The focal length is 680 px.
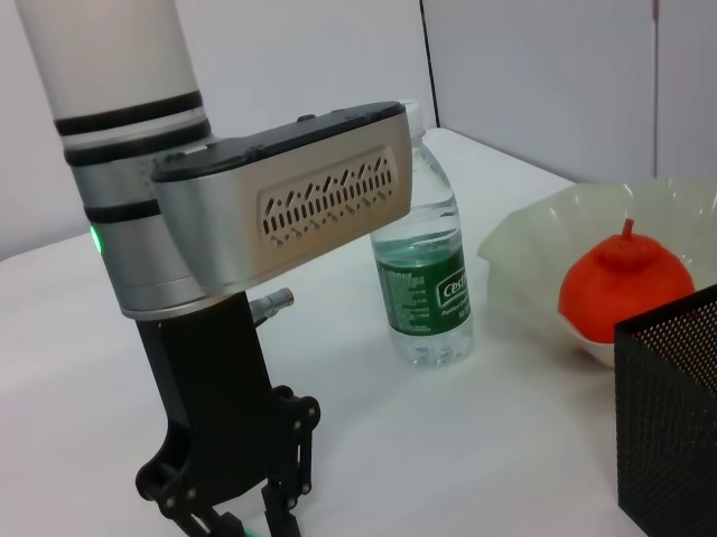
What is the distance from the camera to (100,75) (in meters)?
0.238

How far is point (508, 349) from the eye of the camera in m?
0.473

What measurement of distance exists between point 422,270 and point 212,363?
0.601 ft

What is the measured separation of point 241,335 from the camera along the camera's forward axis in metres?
0.286

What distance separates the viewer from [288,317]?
22.36 inches

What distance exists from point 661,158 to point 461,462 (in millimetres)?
341

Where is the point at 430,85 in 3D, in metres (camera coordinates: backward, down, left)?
(-0.920, -0.250, -0.087)

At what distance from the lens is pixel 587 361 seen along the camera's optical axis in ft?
1.463

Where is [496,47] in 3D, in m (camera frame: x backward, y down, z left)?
(-0.752, -0.245, -0.144)

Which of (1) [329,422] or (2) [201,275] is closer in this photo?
(2) [201,275]

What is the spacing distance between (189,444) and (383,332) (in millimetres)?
249

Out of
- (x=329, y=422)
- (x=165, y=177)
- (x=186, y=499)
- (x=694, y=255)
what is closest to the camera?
(x=165, y=177)

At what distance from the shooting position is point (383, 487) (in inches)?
15.08

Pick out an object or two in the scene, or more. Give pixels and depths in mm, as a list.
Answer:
- pale plate (528, 261): 507 mm
- bottle (424, 269): 429 mm
- orange (622, 288): 422 mm

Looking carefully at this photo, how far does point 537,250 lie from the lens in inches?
20.32

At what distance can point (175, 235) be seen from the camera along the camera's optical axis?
9.77 inches

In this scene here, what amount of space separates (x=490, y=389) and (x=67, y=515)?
0.884ft

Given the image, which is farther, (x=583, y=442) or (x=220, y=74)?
(x=220, y=74)
